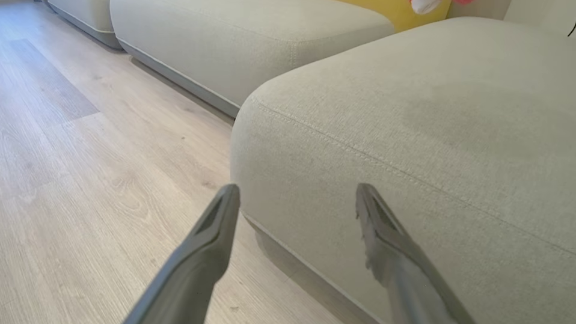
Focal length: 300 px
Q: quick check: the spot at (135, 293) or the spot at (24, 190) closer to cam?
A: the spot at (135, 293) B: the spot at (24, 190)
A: A: the spot at (135, 293)
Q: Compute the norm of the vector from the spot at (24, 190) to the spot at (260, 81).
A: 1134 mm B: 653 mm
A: B: 653 mm
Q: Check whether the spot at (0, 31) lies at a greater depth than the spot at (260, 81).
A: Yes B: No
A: A: Yes
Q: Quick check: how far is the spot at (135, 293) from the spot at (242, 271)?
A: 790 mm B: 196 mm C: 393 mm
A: B: 196 mm
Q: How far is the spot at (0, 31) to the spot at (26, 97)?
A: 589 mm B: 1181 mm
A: B: 1181 mm
